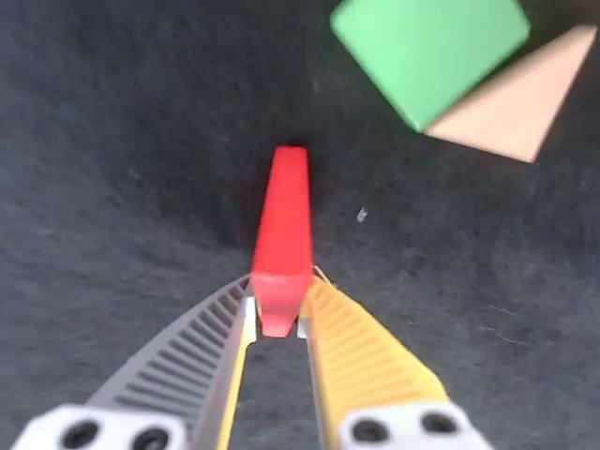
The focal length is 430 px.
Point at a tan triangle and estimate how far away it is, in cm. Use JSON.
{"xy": [510, 98], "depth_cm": 11.1}
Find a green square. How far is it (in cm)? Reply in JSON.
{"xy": [429, 48], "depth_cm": 10.0}
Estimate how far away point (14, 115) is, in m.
0.105
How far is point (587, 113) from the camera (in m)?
0.123
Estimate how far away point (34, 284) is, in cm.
12.6
